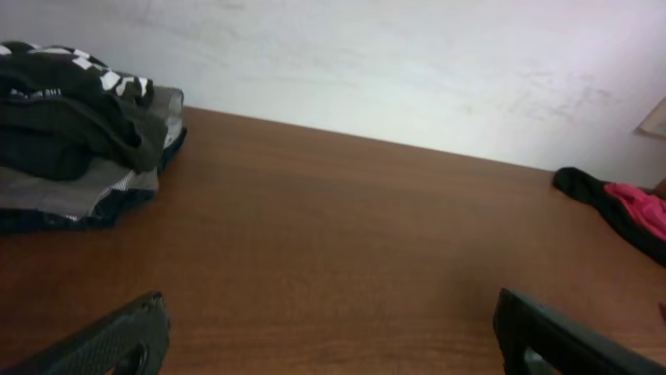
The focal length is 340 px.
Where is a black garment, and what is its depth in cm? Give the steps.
Position in the image: (37, 154)
Edge pixels: (38, 176), (47, 136)
Size in pixels = sqrt((47 - 38)^2 + (176 - 136)^2) = 41 px
Actual size: about 3.5 cm
Depth = focal length * actual size / size in pixels = 340 * 3.5 / 41 = 29.0 cm
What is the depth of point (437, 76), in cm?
59.3
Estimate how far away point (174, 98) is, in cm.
45.7
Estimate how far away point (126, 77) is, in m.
0.426
